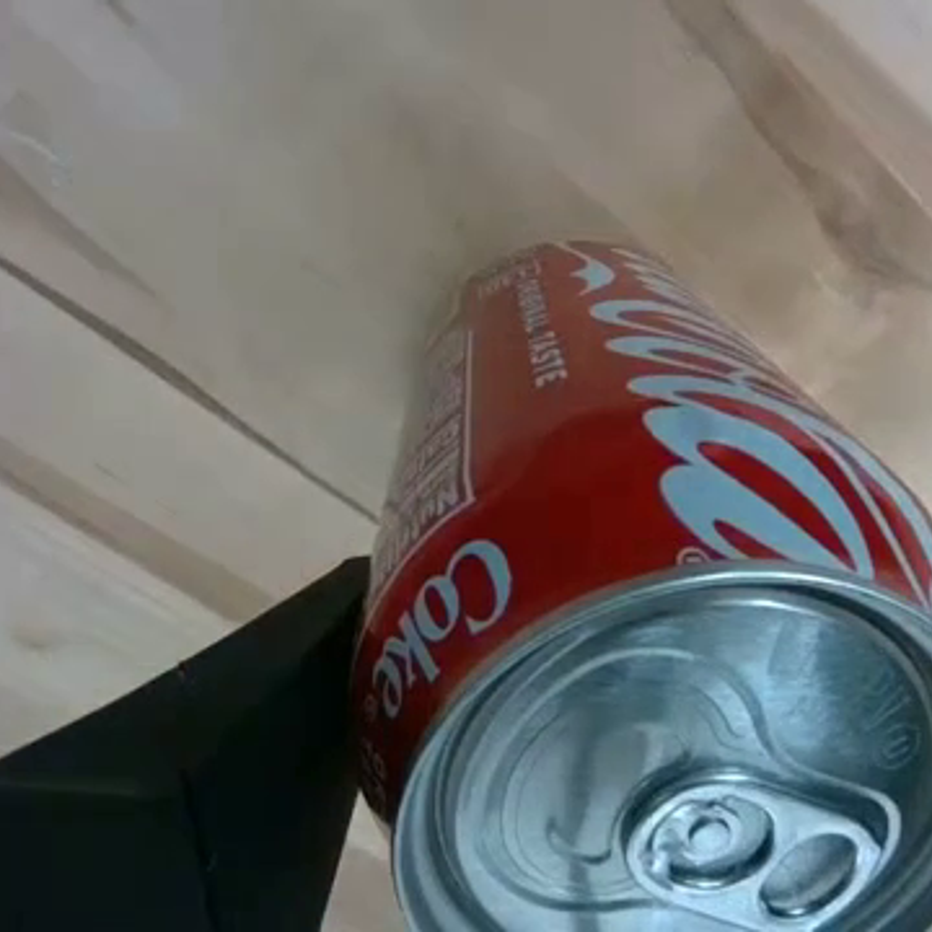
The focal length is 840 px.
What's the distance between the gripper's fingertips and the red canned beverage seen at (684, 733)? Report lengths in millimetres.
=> 36mm.
